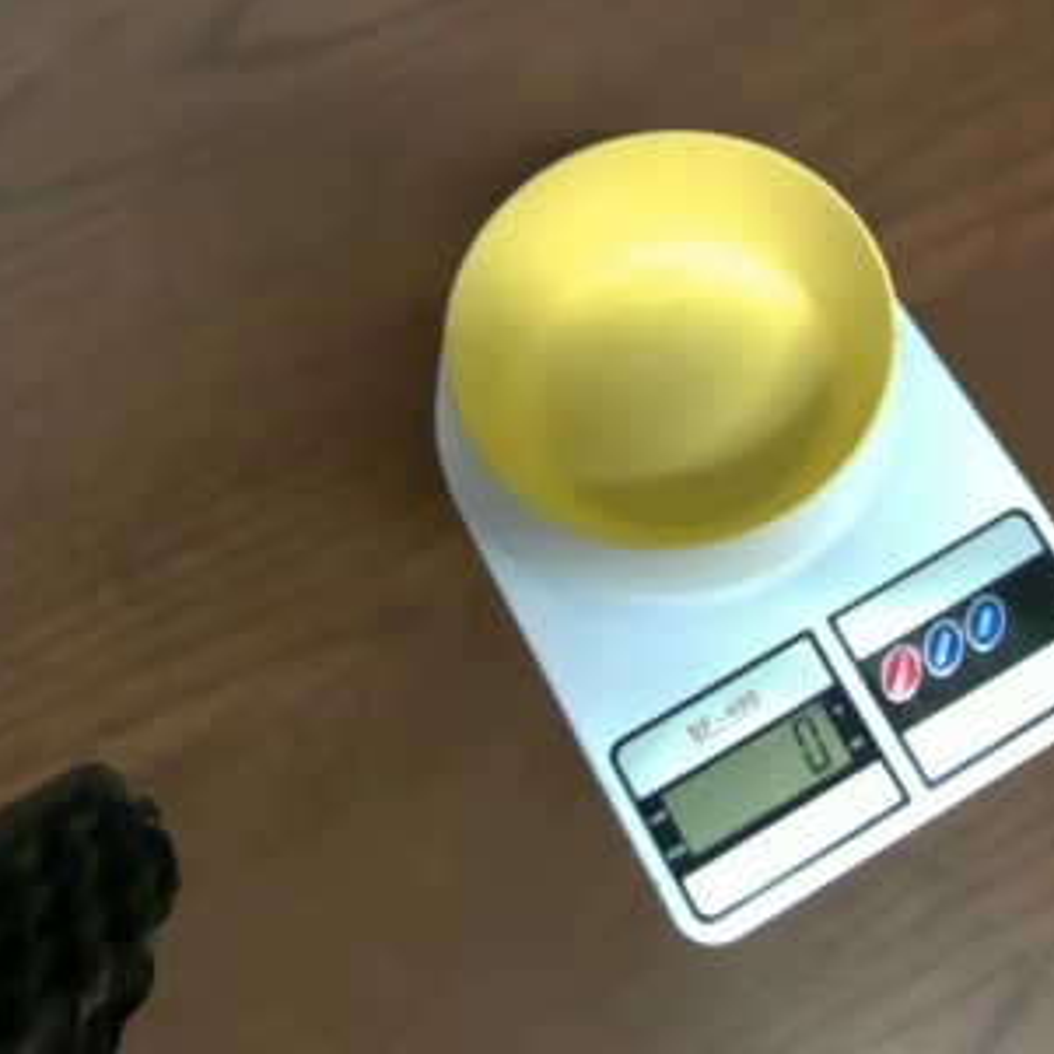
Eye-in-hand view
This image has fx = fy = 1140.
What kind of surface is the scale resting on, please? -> A brown wood-grain surface.
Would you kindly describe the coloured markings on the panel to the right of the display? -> There is one red circle and two blue circles, each with a light outline, on a black band.
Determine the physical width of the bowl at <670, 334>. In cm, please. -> 11.8 cm
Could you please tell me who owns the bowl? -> Sorry, I can't tell.
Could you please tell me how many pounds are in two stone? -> 28 pounds.
